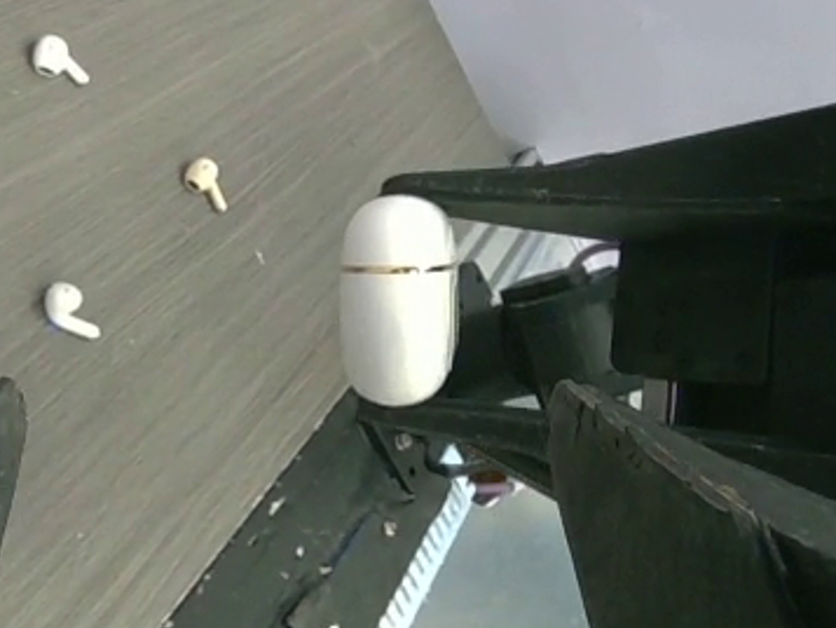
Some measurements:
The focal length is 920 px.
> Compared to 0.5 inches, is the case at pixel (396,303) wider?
yes
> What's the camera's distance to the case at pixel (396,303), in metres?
roughly 0.180 metres
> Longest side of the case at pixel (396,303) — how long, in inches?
roughly 1.7 inches
